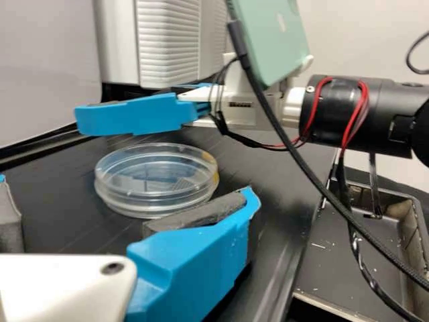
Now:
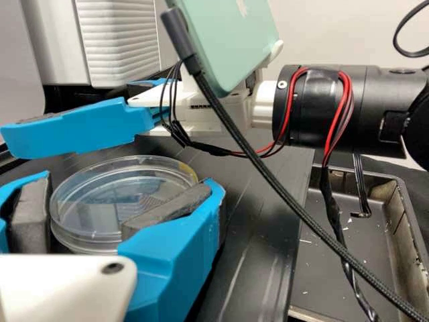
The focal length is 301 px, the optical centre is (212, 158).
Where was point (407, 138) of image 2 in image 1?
[413, 139]
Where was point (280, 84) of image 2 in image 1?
[308, 89]
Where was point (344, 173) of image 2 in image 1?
[362, 189]
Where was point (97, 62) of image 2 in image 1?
[148, 66]
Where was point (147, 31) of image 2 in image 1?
[191, 43]
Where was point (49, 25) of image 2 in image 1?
[112, 31]
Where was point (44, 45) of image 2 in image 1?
[105, 48]
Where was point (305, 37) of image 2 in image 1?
[334, 60]
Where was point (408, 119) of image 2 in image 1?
[414, 122]
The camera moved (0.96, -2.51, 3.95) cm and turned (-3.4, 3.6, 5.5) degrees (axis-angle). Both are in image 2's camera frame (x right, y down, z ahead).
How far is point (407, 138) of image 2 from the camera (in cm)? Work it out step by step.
Same point in image 1: (413, 139)
Lens distortion: small
With the camera's turn undone = (413, 139) rotated by (3.4, -3.6, -5.5) degrees = (385, 104)
Parallax in y = 104 − 138 = -34 px
Pixels from centre = 104 − 158 = -54 px
Depth = (focal length × move down − pixels from centre × move ahead) ÷ parallax = (301 × (-2.51) − (-54) × 3.95) ÷ (-34) = (-755.51 − (-213.3)) ÷ (-34) = -542.21 ÷ (-34) = 15.9 cm
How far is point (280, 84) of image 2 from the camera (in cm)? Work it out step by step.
Same point in image 1: (308, 89)
Lens distortion: small
With the camera's turn undone = (308, 89) rotated by (3.4, -3.6, -5.5) degrees = (281, 63)
Parallax in y = 63 − 84 = -21 px
Pixels from centre = 63 − 158 = -95 px
Depth = (focal length × move down − pixels from centre × move ahead) ÷ parallax = (301 × (-2.51) − (-95) × 3.95) ÷ (-21) = (-755.51 − (-375.25)) ÷ (-21) = -380.26 ÷ (-21) = 18.1 cm
